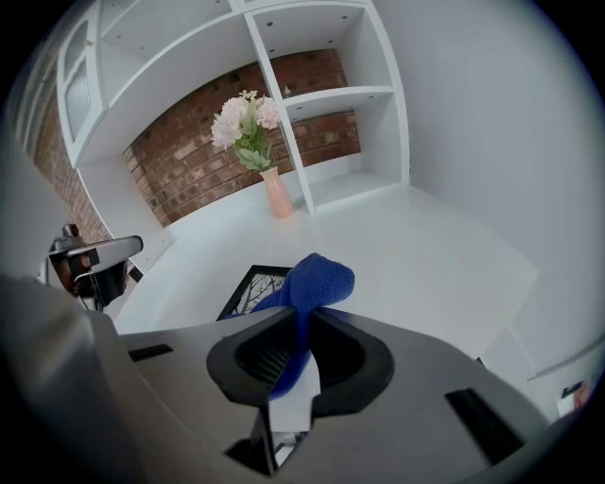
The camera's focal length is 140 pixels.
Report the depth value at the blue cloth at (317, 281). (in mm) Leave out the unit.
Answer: 113
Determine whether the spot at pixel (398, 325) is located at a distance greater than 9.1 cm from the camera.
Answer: yes
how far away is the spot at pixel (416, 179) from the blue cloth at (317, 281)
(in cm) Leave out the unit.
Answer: 83.9
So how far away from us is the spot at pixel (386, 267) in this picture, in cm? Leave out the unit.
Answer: 18.1
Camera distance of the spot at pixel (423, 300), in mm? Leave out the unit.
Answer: 131
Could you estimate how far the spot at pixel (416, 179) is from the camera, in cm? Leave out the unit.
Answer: 61.1
